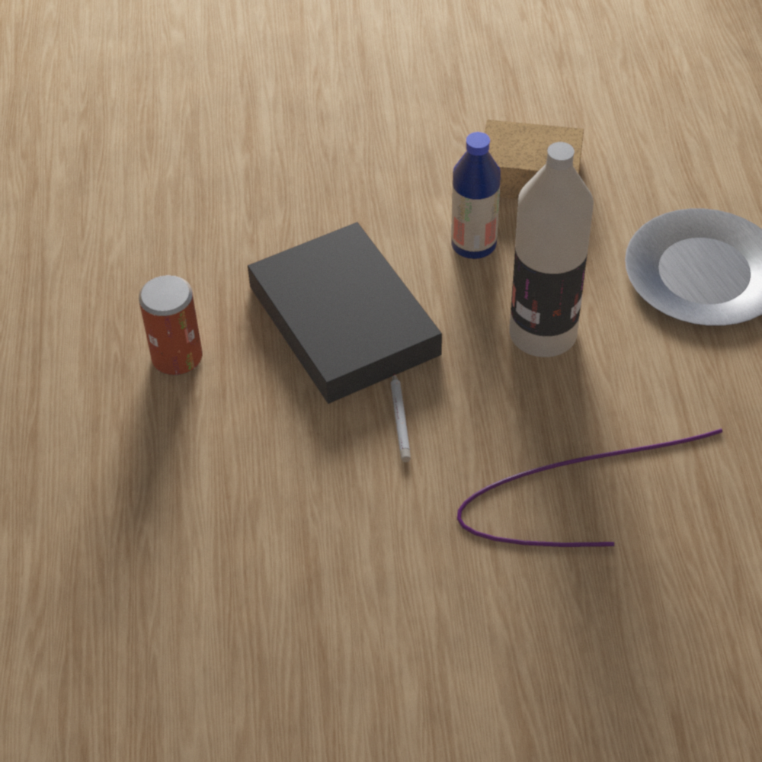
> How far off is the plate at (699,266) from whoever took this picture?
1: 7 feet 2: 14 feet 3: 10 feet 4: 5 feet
1: 7 feet
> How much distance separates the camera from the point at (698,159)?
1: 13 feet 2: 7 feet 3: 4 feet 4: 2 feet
2: 7 feet
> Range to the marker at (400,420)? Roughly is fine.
6 feet
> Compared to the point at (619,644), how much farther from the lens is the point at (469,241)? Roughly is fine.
1 foot
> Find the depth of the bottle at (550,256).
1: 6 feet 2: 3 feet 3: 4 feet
1: 6 feet
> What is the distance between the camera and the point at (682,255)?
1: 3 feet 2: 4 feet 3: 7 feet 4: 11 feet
3: 7 feet
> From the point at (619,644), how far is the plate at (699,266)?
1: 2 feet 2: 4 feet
1: 2 feet
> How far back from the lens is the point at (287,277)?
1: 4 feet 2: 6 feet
2: 6 feet
